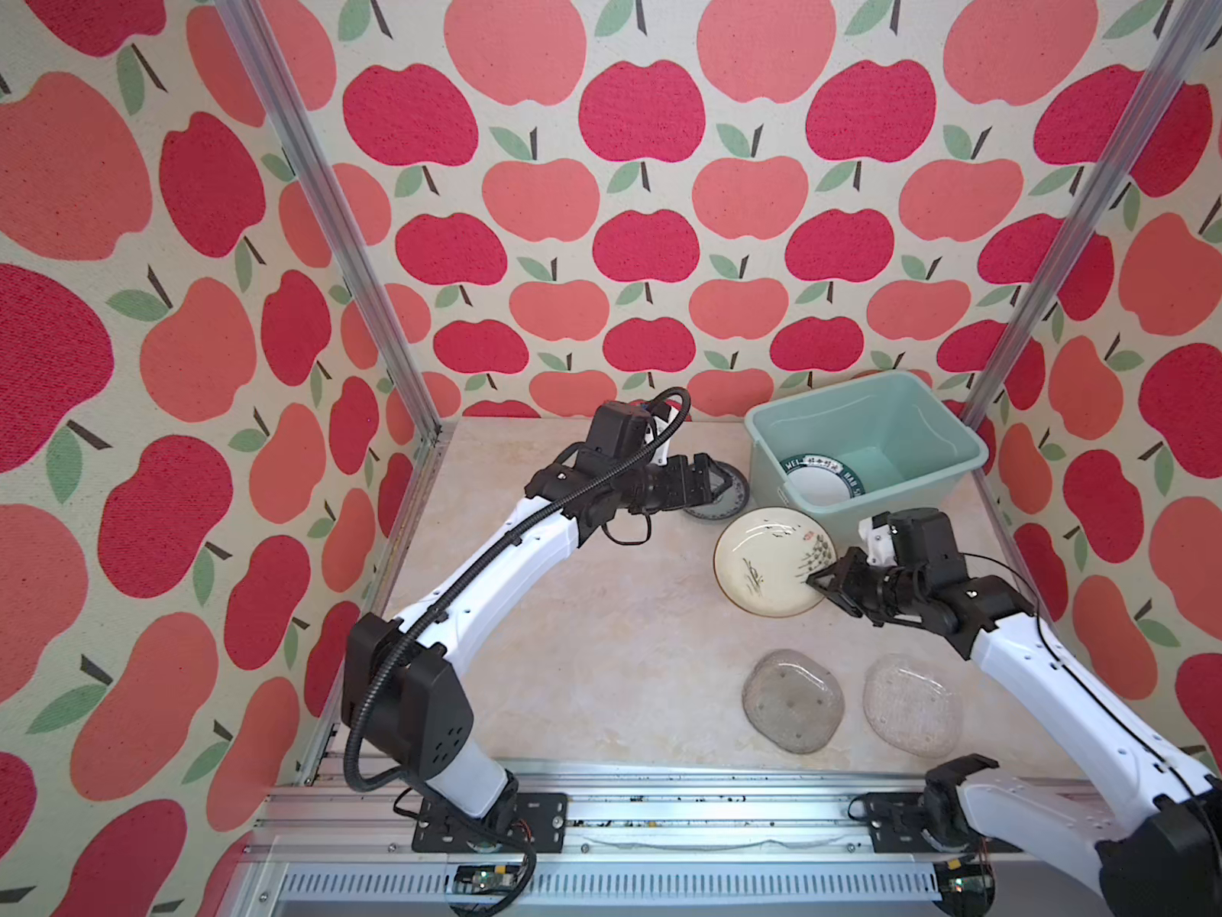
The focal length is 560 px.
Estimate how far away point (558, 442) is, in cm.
121.7
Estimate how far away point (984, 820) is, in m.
0.616
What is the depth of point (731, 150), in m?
0.866
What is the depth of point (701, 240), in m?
0.963
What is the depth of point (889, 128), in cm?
84.2
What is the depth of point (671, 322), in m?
1.092
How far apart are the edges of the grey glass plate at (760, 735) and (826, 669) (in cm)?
14.6
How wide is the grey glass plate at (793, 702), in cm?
15.2
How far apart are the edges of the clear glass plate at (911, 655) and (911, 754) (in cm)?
14.8
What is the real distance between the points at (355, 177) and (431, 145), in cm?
13.5
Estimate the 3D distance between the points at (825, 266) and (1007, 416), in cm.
49.6
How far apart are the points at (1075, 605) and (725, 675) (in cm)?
60.4
